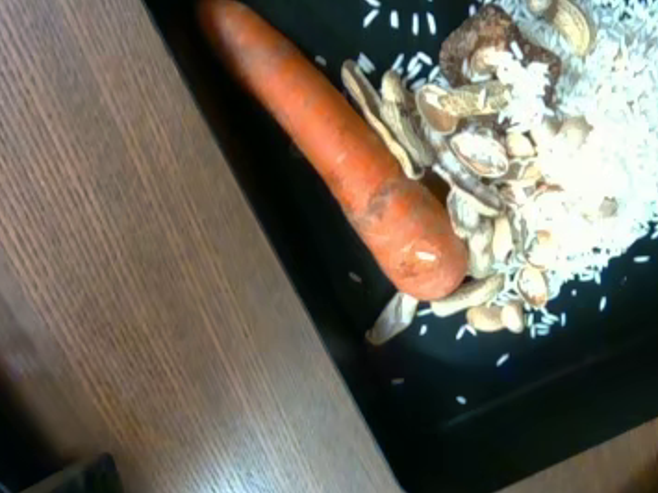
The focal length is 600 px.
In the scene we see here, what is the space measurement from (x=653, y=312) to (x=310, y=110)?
0.579 feet

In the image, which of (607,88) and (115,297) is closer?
(607,88)

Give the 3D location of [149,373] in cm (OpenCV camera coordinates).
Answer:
(-7.1, 5.1, 25.3)

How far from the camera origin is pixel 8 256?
235 mm

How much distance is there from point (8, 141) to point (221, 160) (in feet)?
0.23

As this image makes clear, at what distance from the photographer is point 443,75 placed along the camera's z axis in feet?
0.67

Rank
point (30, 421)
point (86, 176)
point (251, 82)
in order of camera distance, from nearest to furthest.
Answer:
point (251, 82) < point (86, 176) < point (30, 421)

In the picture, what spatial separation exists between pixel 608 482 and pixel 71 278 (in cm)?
26.3

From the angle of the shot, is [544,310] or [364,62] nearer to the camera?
[364,62]

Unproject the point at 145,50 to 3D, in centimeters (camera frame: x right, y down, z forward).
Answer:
(-6.0, -6.5, 21.6)

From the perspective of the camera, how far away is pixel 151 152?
0.743ft

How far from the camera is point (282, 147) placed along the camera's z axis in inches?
8.81

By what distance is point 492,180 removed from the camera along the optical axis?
0.21m

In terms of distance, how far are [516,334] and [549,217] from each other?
2.30 inches

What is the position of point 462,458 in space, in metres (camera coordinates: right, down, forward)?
(0.057, 0.091, 0.249)

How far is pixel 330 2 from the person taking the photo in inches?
8.38

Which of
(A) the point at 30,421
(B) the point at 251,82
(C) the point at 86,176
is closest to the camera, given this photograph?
(B) the point at 251,82

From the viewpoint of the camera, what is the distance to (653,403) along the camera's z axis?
0.745 ft

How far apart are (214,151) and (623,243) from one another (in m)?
0.17

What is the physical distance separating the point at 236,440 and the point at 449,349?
100mm

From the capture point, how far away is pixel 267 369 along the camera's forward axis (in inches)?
10.05

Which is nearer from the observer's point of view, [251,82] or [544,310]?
[251,82]

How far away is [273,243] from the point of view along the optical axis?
0.656 feet
